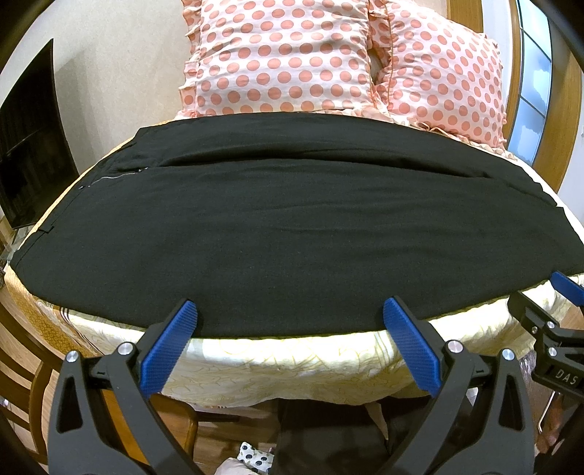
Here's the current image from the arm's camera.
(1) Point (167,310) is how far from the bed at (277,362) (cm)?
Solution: 6
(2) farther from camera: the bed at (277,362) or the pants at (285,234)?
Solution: pants
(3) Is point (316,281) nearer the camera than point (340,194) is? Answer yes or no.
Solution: Yes.
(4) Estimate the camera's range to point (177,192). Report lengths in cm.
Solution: 19
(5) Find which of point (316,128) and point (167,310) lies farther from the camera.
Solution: point (316,128)
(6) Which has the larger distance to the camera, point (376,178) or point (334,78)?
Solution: point (334,78)
